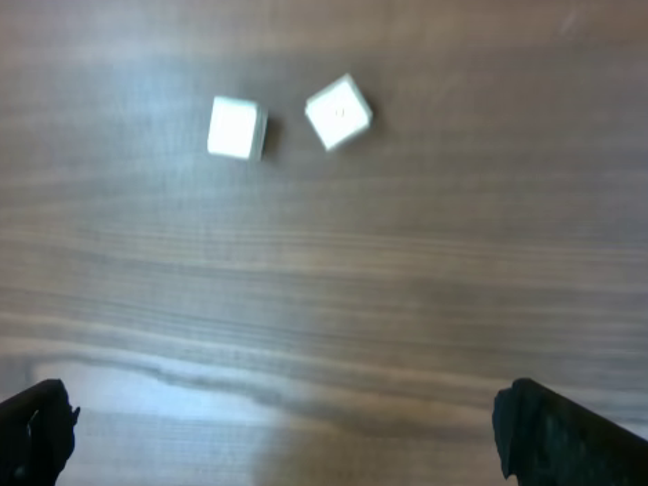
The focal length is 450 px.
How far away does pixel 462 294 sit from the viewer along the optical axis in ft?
1.01

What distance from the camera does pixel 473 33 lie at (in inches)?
11.24

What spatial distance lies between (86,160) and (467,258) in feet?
0.93

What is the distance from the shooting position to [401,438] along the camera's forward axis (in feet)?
1.07

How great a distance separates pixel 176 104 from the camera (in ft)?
1.02

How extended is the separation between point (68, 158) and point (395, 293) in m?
0.26

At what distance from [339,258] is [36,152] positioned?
24.6cm

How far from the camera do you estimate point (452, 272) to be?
306 mm

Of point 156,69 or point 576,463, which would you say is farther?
point 156,69

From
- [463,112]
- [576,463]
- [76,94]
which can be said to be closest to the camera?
[576,463]

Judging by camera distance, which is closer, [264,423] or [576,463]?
[576,463]

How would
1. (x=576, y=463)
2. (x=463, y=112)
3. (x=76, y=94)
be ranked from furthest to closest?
1. (x=76, y=94)
2. (x=463, y=112)
3. (x=576, y=463)

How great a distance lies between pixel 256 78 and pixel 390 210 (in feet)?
0.42

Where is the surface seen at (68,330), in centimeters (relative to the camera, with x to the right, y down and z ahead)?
(-20.6, 7.1, 34.6)

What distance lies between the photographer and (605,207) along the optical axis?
0.29 m

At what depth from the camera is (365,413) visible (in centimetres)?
32.6

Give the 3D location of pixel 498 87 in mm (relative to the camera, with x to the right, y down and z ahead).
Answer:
(108, -97, 288)

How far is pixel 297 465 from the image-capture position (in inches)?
13.33

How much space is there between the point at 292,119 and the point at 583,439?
26.5cm

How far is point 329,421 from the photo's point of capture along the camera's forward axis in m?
0.33

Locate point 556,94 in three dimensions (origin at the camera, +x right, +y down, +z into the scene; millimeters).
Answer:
(142, -91, 285)

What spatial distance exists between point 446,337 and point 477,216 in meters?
0.09

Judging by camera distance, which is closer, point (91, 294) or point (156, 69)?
point (156, 69)
